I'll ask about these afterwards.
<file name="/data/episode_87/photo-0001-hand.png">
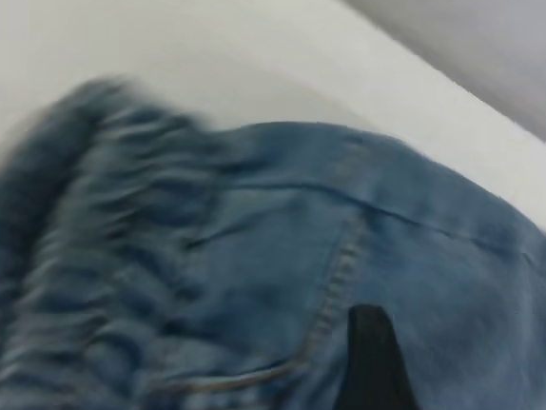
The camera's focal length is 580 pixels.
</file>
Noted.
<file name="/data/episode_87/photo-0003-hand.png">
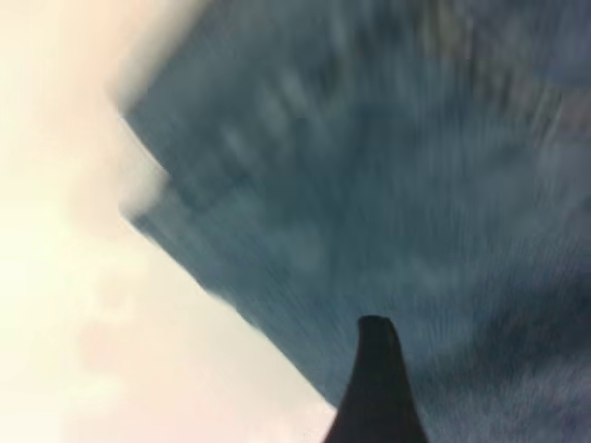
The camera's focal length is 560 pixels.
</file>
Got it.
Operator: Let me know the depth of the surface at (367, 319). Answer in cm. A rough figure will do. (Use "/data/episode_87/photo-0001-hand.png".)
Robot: 12 centimetres
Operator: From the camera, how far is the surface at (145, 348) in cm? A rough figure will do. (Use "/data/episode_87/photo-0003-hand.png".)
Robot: 26 centimetres
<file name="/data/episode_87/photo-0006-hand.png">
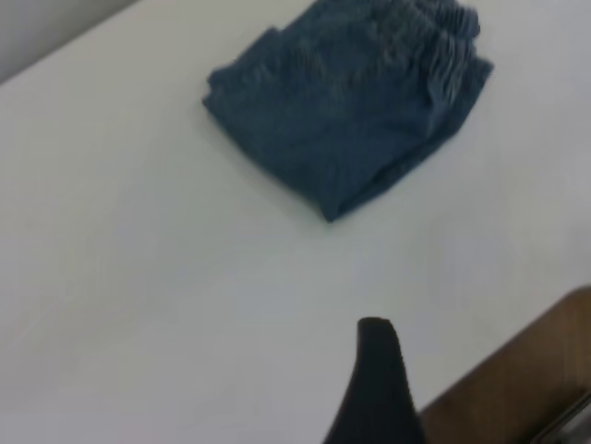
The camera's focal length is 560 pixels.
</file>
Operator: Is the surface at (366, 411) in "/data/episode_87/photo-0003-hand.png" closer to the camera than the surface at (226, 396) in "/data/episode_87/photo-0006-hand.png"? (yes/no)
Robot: Yes
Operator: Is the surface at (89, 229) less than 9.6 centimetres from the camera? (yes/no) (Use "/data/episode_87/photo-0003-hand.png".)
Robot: No
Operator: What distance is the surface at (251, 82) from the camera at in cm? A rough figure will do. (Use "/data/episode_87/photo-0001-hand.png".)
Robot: 26 centimetres
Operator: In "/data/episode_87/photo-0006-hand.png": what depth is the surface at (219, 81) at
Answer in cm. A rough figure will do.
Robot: 63 centimetres
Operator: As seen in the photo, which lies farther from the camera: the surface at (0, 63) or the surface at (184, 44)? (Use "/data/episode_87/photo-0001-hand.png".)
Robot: The surface at (184, 44)
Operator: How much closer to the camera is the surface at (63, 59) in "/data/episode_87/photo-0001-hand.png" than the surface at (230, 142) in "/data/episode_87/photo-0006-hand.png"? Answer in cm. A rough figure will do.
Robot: 42 centimetres
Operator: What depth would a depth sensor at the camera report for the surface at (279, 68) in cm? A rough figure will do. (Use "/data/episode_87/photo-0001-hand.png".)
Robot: 27 centimetres
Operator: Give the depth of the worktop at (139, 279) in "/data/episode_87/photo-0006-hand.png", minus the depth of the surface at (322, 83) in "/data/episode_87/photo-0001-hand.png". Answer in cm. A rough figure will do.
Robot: 30 centimetres
